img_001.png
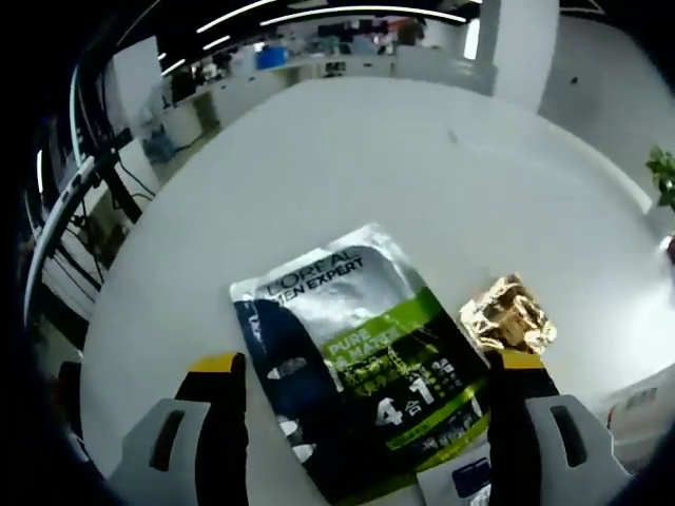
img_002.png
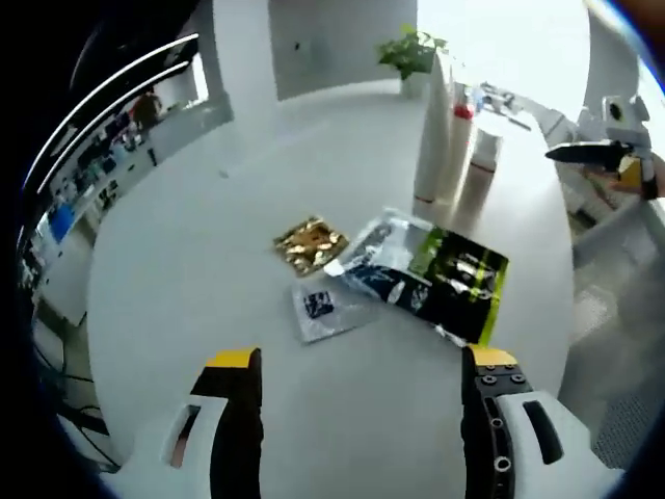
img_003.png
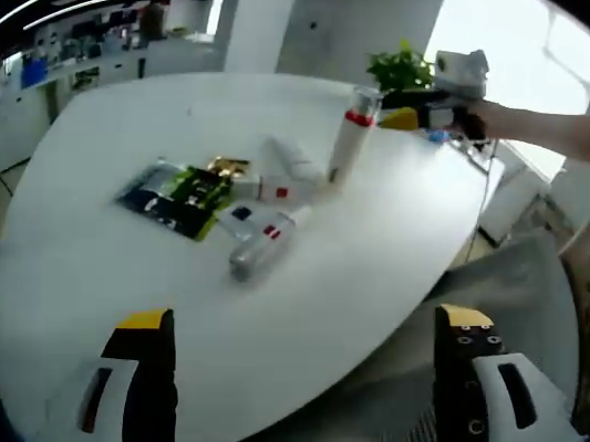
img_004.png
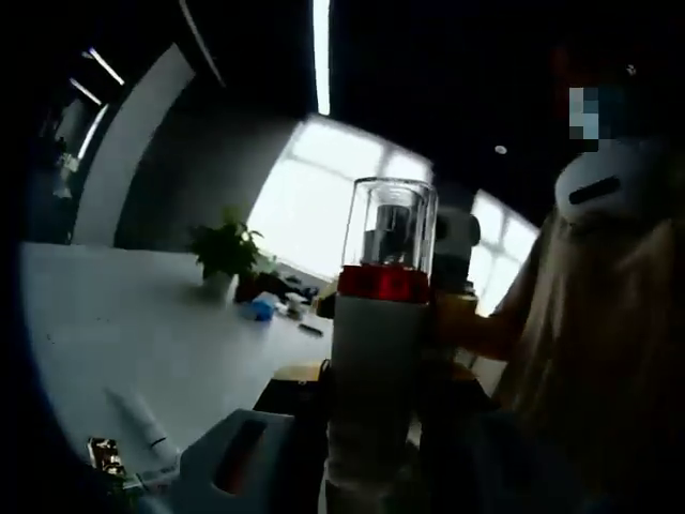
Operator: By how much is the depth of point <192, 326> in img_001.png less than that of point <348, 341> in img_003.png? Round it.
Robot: 0.08 m
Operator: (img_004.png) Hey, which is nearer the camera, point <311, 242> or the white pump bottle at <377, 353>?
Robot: The white pump bottle at <377, 353>
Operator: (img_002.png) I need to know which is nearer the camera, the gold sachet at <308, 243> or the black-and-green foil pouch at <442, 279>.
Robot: The black-and-green foil pouch
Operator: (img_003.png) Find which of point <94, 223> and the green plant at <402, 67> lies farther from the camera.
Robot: The green plant at <402, 67>
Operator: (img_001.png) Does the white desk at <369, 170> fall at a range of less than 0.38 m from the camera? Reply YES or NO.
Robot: YES
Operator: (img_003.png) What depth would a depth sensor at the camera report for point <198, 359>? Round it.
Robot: 0.16 m
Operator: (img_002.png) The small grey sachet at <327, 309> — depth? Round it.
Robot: 0.18 m
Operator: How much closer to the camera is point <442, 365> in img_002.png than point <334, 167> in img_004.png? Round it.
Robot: 2.14 m
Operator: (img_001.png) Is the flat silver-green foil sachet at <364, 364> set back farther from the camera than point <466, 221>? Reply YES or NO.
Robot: NO
